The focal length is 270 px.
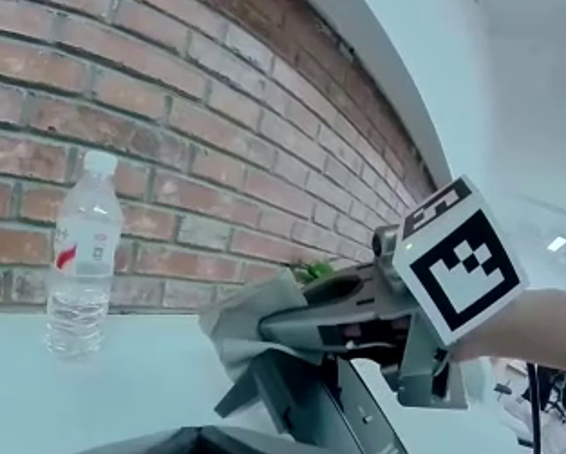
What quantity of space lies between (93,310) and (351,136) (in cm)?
76.4

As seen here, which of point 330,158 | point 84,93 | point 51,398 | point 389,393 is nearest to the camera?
point 51,398

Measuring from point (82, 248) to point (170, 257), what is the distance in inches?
9.01

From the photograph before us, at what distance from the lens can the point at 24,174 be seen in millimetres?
247

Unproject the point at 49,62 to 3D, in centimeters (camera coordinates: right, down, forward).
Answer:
(-26.6, -23.2, 25.3)

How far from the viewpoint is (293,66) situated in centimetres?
58.2

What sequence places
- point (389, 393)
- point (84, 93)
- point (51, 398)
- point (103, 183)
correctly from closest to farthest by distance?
point (51, 398)
point (103, 183)
point (84, 93)
point (389, 393)

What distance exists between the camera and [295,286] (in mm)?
232

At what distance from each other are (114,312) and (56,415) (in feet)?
0.792

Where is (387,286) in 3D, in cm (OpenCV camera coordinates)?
(7.6, 4.0, 19.9)

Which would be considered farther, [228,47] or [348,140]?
[348,140]

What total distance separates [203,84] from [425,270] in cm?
42.6

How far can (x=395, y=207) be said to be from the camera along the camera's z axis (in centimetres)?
114.7

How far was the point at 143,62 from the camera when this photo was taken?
0.350 metres

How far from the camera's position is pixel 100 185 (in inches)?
9.04

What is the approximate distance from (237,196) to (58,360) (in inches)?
16.05

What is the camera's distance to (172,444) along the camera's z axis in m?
0.071

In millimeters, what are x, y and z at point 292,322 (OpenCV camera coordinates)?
(10, 75, 213)

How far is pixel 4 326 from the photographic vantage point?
204 mm

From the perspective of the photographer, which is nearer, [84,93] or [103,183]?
[103,183]

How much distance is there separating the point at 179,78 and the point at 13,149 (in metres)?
0.263

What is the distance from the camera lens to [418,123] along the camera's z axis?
940mm

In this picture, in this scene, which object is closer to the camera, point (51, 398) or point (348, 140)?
point (51, 398)
